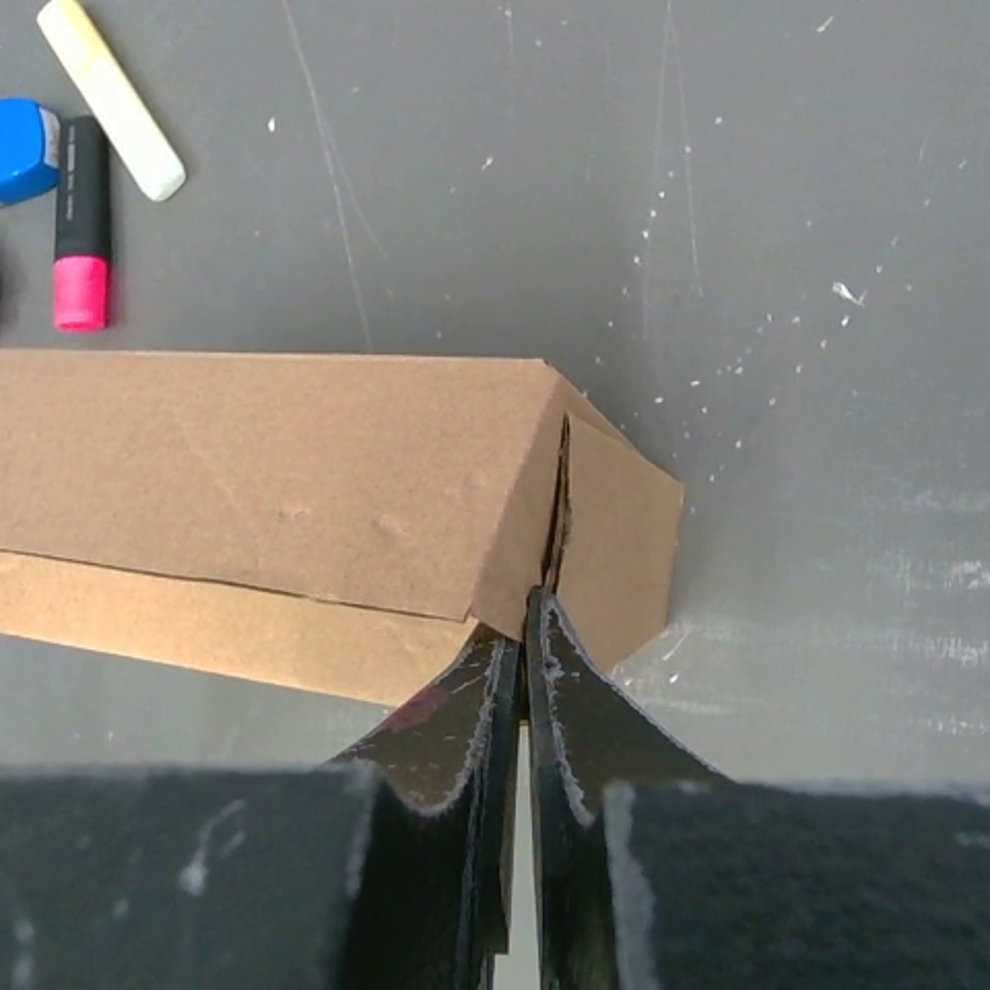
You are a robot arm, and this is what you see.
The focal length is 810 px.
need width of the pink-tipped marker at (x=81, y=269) About 1.0 inches.
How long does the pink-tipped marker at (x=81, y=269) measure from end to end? About 4.2 inches.
